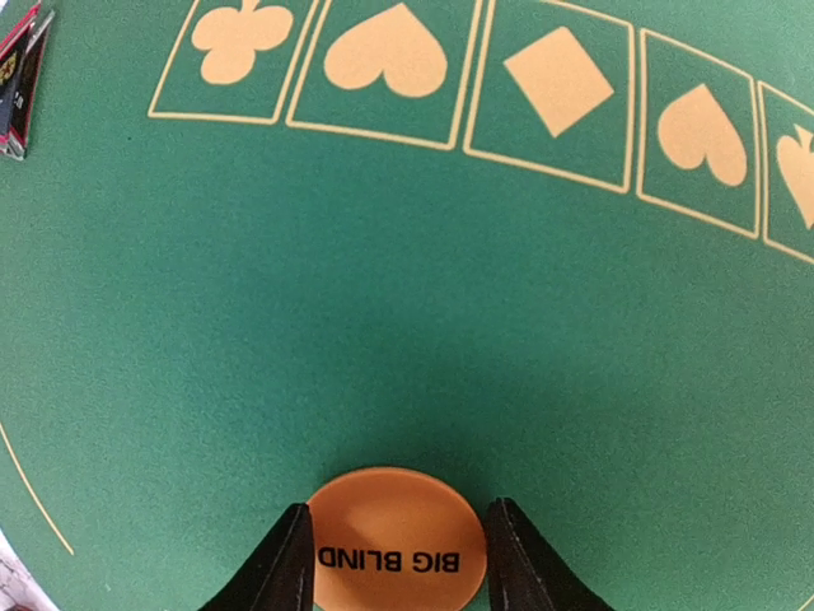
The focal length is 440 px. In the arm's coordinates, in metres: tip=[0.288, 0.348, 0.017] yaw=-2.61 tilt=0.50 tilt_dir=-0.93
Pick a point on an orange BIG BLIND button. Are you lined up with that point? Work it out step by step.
Orange BIG BLIND button: at (400, 540)
Going straight down, the gripper lands at: (401, 524)
Gap right in the image ≈ -0.001 m
Gap up in the image ≈ -0.003 m
Image right, in the arm's axes = (cos(yaw), sin(yaw)) = (cos(-2.61), sin(-2.61)) = (-0.862, -0.507)
Image up, in the arm's axes = (-sin(yaw), cos(yaw)) = (0.507, -0.862)
Move = gap right · image right + gap up · image up = -0.001 · (-0.862, -0.507) + (-0.003) · (0.507, -0.862) = (-0.001, 0.003) m
New position = tip + move = (0.288, 0.348) + (-0.001, 0.003) = (0.287, 0.351) m
Distance to move = √((-0.001)² + 0.003²) = 0.003 m
Lined up (within 0.02 m)? 0.003 < 0.02, so yes
